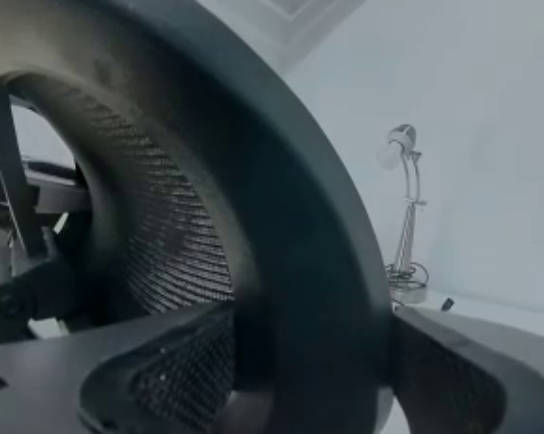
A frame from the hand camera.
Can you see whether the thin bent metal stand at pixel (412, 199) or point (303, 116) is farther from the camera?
The thin bent metal stand at pixel (412, 199)
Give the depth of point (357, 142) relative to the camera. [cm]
90.3 centimetres
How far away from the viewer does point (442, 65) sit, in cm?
68.5 centimetres
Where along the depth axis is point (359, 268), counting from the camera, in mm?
79 millimetres
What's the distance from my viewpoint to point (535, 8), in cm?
46.1 centimetres
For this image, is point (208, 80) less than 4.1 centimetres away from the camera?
No
